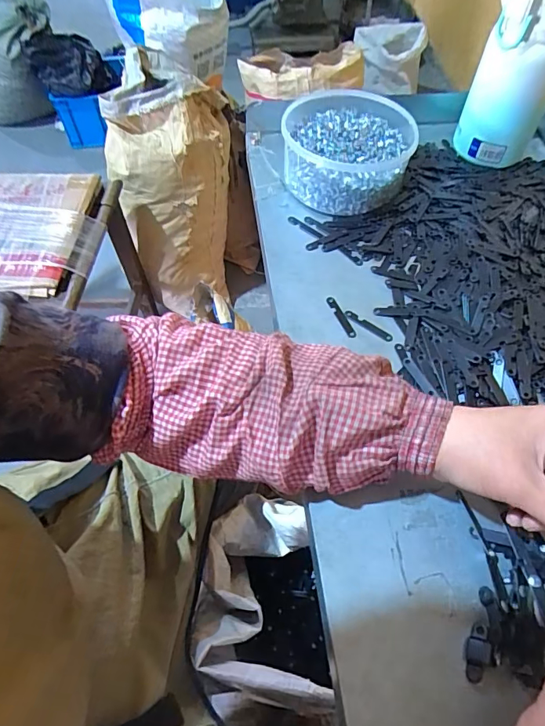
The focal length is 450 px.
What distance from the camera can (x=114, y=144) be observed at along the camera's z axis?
3.631ft

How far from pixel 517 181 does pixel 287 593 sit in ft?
2.410

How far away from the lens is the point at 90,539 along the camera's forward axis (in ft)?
1.521

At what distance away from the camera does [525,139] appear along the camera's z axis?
59.5 centimetres

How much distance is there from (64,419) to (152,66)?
4.210 feet

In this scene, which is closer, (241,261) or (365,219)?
(365,219)

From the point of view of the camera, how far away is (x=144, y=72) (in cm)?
122.6

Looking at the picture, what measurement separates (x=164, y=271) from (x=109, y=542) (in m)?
0.934

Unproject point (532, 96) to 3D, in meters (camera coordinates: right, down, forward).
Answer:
(0.306, -0.313, 0.536)

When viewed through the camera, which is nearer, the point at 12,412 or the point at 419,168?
the point at 12,412

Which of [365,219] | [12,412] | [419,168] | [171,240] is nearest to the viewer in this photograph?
[12,412]

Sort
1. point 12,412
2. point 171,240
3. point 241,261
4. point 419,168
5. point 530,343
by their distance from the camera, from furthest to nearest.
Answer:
1. point 241,261
2. point 171,240
3. point 419,168
4. point 530,343
5. point 12,412

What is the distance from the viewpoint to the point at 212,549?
652 mm

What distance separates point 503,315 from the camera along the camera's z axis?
1.372 ft

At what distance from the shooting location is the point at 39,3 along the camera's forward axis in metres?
1.726

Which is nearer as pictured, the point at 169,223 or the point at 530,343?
the point at 530,343

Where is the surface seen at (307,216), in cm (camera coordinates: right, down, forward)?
(3.9, -16.5, 51.9)

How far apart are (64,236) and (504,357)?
0.882m

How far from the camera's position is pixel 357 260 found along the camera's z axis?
0.486 m

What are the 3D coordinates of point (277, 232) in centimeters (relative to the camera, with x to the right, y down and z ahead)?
(0.6, -14.6, 51.3)

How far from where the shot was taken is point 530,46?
47.9 cm

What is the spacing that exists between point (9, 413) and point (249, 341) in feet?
0.534

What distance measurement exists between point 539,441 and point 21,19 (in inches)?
86.79
